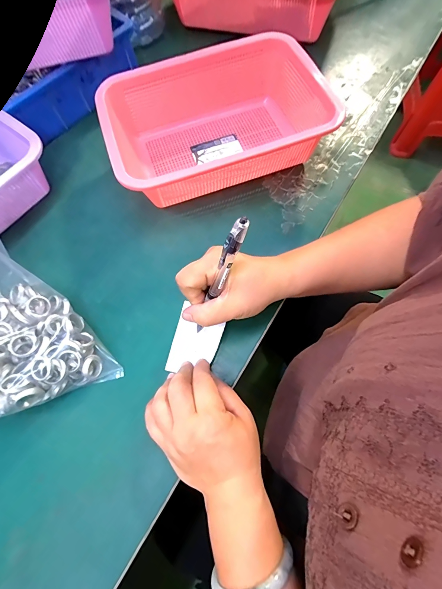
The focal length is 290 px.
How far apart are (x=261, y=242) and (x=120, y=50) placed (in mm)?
355

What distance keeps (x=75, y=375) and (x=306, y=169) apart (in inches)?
14.62

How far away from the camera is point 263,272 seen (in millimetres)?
264

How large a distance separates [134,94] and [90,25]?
0.261 ft

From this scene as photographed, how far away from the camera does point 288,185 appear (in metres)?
0.379

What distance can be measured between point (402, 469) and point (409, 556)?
4.0 cm

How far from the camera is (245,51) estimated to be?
15.18 inches

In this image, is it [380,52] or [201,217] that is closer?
[201,217]

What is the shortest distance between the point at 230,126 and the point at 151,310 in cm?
29.0

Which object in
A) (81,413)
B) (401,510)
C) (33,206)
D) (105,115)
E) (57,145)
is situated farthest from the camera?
(57,145)

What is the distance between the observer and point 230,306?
10.26 inches

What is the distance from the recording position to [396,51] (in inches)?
17.91

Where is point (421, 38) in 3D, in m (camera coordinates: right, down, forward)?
(0.327, -0.417, 0.473)

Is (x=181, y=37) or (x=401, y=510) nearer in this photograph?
(x=401, y=510)

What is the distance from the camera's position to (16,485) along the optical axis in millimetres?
267

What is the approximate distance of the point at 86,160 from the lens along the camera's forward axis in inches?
16.26

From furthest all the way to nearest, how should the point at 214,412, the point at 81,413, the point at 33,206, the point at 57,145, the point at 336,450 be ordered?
the point at 57,145, the point at 33,206, the point at 81,413, the point at 214,412, the point at 336,450

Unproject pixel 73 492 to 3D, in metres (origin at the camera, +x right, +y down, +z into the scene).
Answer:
(-0.134, 0.180, 0.264)

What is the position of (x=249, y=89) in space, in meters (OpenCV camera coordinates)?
(0.041, -0.298, 0.422)

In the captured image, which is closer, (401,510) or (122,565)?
(401,510)

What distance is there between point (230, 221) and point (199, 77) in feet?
0.733

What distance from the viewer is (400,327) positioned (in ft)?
0.657

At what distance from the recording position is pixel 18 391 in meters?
0.257
